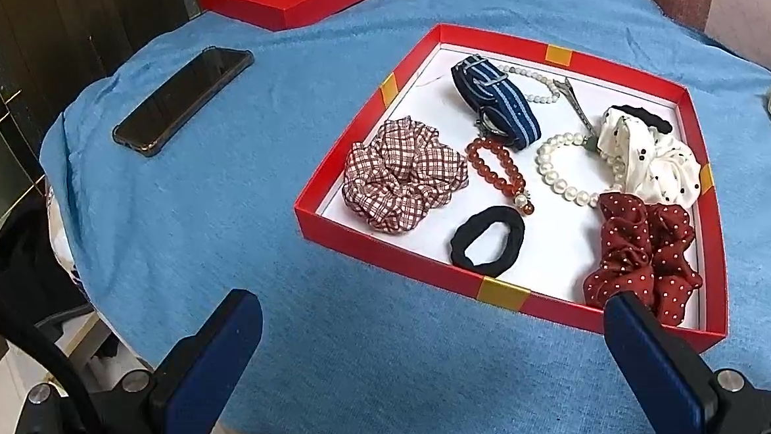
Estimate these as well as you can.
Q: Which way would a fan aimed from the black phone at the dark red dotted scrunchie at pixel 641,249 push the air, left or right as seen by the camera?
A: right
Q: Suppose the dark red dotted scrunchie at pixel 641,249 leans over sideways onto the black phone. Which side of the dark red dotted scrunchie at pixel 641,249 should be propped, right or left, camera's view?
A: left
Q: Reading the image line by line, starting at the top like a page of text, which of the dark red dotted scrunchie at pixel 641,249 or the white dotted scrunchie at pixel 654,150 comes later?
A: the dark red dotted scrunchie
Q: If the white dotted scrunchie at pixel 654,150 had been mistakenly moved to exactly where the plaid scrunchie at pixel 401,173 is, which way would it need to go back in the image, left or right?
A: right
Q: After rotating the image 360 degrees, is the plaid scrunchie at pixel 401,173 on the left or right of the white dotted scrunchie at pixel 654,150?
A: left
